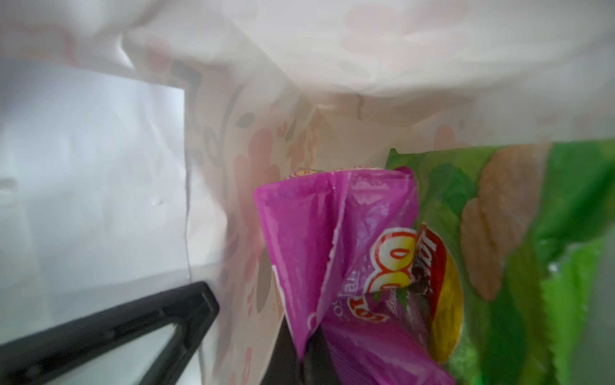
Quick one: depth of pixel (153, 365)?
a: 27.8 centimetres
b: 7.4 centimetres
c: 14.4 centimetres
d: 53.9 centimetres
b: 7.4 centimetres
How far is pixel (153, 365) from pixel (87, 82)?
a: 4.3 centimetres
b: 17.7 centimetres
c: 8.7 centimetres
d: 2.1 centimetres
c: 8.7 centimetres
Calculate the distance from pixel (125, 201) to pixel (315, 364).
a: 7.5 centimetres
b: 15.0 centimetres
a: 7.5 centimetres
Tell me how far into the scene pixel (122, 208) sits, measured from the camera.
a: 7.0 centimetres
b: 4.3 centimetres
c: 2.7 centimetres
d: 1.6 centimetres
a: 7.0 centimetres
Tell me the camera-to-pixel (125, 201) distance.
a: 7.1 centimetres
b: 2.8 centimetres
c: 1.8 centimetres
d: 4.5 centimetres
a: 7.1 centimetres
